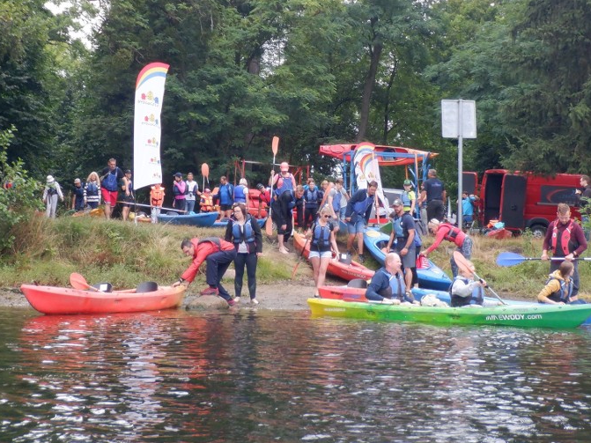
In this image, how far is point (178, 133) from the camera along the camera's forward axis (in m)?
35.0

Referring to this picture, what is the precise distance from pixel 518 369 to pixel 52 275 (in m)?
11.3

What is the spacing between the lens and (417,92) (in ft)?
157

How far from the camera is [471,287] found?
613 inches

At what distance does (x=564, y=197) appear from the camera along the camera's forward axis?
3072cm

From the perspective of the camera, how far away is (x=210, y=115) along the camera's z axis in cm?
3425

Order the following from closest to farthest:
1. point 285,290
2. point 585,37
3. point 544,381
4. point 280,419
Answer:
point 280,419 < point 544,381 < point 285,290 < point 585,37

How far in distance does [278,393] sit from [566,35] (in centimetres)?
2378

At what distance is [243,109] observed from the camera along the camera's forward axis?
34.2 metres

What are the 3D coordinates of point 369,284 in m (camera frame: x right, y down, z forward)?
(1.27, 1.09, 15.99)

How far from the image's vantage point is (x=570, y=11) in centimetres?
2996

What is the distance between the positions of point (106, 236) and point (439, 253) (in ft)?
27.6

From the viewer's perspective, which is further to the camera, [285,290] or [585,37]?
[585,37]

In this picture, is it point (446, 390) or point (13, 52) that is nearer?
point (446, 390)

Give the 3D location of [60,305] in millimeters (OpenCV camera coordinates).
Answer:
(-4092, 1456, 16270)

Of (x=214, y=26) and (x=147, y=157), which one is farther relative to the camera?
(x=214, y=26)

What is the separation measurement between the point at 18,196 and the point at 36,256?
1333mm

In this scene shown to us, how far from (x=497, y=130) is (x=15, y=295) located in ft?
79.5

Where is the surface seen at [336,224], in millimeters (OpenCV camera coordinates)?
(925, 60, 21205)

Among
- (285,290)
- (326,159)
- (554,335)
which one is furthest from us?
(326,159)

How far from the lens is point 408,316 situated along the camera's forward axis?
15.4 meters

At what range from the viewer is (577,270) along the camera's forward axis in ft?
52.2

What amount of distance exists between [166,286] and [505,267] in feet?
27.7
